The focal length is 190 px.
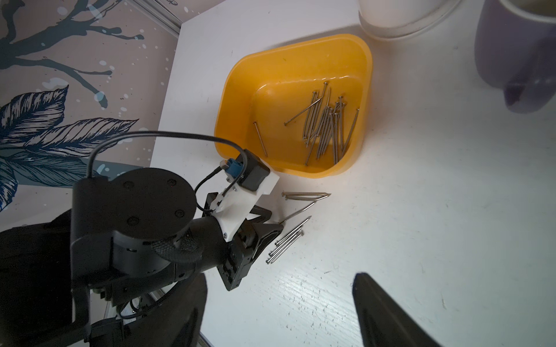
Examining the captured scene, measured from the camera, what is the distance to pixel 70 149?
516mm

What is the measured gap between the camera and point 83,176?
54.2 centimetres

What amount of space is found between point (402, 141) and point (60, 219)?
340 millimetres

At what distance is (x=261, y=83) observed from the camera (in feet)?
1.20

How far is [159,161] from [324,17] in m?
0.54

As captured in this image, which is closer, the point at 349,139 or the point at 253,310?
the point at 349,139

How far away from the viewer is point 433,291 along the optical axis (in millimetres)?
203

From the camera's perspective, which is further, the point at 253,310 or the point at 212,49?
the point at 212,49

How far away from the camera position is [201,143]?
470 mm

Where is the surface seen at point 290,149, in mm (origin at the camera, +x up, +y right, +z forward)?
(34, 20, 322)

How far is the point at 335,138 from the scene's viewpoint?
0.915 ft

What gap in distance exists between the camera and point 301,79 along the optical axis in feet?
1.07

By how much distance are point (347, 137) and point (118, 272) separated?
27.3 centimetres

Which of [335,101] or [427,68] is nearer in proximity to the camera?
[427,68]

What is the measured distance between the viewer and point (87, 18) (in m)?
0.50

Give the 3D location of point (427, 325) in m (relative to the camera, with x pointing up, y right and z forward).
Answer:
(-0.149, 0.154, 0.201)

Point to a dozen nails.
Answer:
(325, 126)

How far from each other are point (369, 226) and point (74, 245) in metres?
0.27
